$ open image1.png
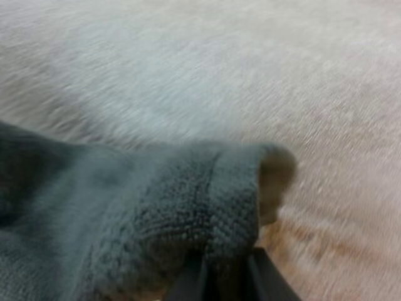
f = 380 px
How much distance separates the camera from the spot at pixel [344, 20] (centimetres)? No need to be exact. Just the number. 36
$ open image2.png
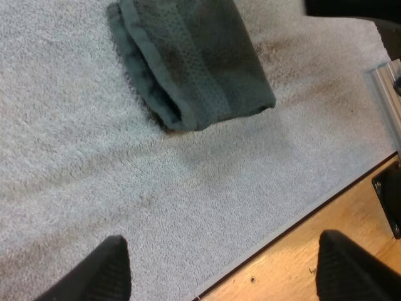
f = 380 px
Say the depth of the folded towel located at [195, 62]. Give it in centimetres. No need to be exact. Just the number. 37
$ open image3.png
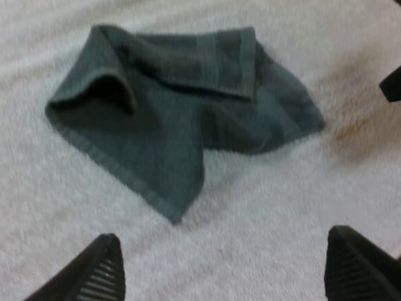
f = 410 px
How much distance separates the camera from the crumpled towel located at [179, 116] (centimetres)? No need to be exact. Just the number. 43
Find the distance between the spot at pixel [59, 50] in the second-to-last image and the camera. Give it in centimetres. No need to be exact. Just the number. 32
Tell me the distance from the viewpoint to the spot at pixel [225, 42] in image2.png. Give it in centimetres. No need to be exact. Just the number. 40
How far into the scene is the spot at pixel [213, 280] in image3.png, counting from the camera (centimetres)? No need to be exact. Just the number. 35
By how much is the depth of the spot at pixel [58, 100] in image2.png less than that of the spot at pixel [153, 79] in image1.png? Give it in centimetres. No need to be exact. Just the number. 5
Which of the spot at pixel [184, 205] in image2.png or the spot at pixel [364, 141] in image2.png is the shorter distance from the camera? spot at pixel [184, 205] in image2.png
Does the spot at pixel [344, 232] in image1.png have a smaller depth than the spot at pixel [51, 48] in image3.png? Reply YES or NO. YES
